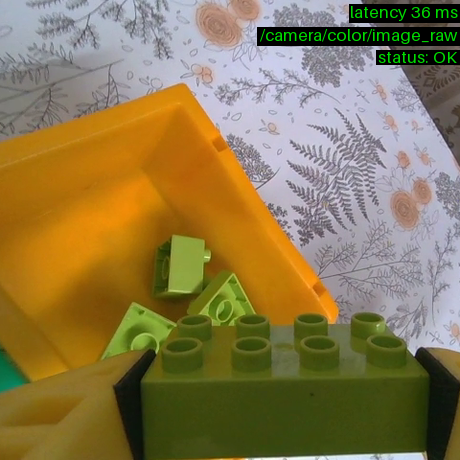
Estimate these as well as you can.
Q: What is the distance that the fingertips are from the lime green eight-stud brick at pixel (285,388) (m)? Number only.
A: 0.018
